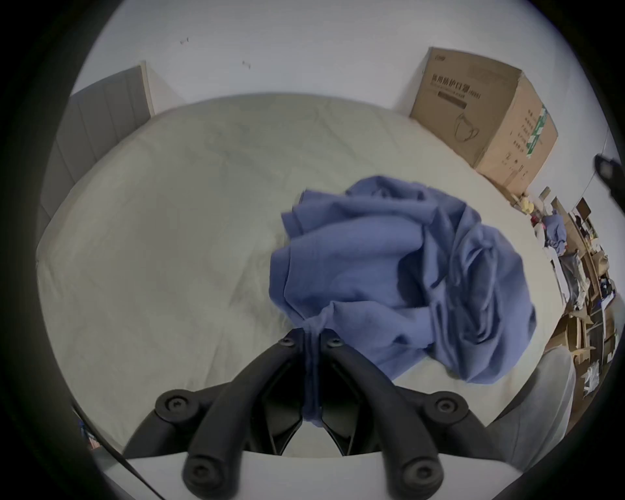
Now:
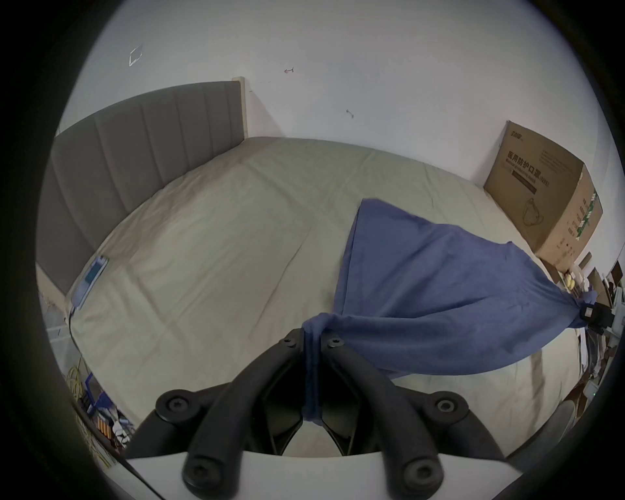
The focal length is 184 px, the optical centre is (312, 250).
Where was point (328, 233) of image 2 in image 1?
[169, 168]
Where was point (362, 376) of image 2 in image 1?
on the gripper
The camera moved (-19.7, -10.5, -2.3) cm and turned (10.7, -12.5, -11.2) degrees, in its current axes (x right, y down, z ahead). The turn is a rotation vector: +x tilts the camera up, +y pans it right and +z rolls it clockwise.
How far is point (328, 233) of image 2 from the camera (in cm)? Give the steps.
Same point in image 1: (169, 168)
Lens distortion: too large to triangulate
Depth ≈ 34.2 cm
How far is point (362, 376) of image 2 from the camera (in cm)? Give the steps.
Same point in image 1: it moves with the camera, so can't triangulate
Depth ≈ 6.1 cm
